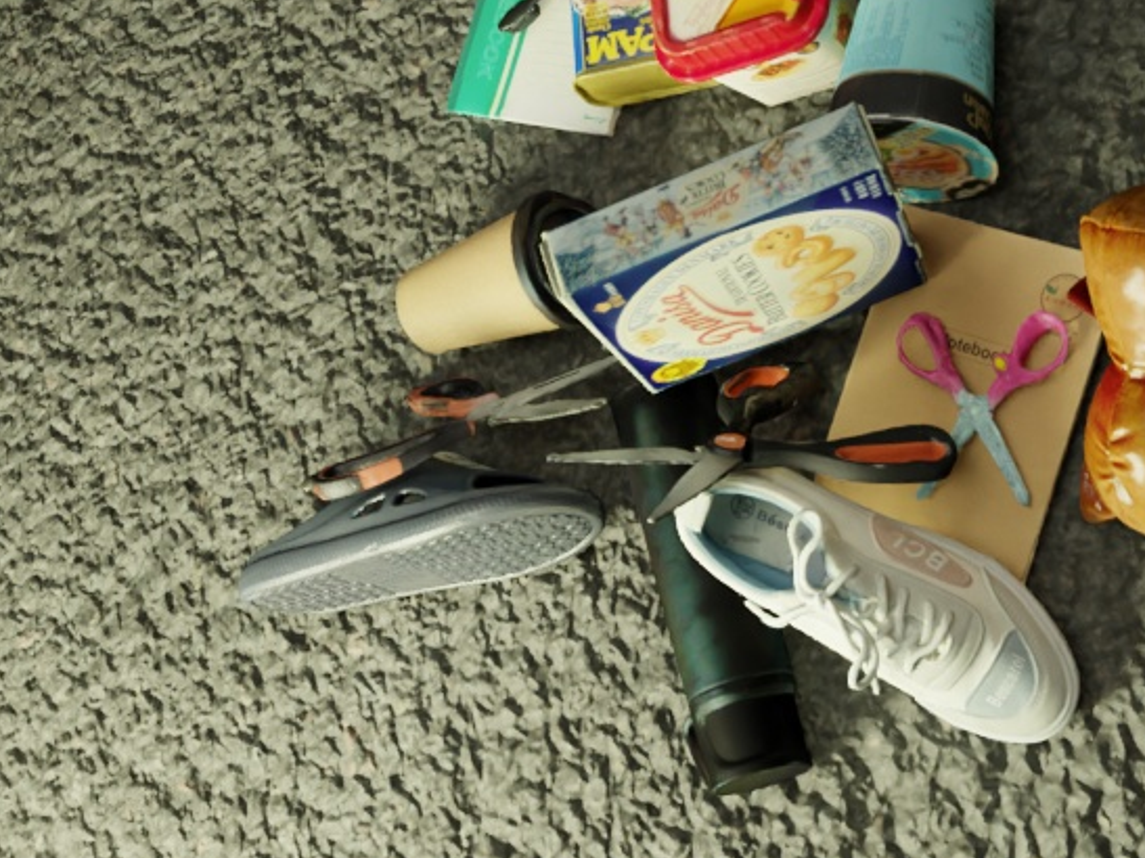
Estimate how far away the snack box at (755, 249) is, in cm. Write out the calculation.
Edges: (571, 315), (890, 181)
Actual size across the view: about 19.1 cm
Apparent size = sqrt((890 - 571)^2 + (315 - 181)^2) = 346 px
Focal length: about 1920 px
Depth = focal length * actual size / apparent size = 1920 * 19.1 / 346 = 106.0 cm
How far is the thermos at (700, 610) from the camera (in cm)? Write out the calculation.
Edges: (670, 388), (764, 786)
Actual size across the view: about 24.2 cm
Apparent size = sqrt((764 - 670)^2 + (786 - 388)^2) = 409 px
Depth = focal length * actual size / apparent size = 1920 * 24.2 / 409 = 113.6 cm
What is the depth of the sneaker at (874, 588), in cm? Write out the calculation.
Edges: (671, 514), (1079, 689)
Actual size across the view: about 23.9 cm
Apparent size = sqrt((1079 - 671)^2 + (689 - 514)^2) = 444 px
Depth = focal length * actual size / apparent size = 1920 * 23.9 / 444 = 103.4 cm
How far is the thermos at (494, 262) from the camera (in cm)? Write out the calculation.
Edges: (403, 331), (591, 209)
Actual size across the view: about 14.6 cm
Apparent size = sqrt((591 - 403)^2 + (331 - 209)^2) = 224 px
Depth = focal length * actual size / apparent size = 1920 * 14.6 / 224 = 125.1 cm
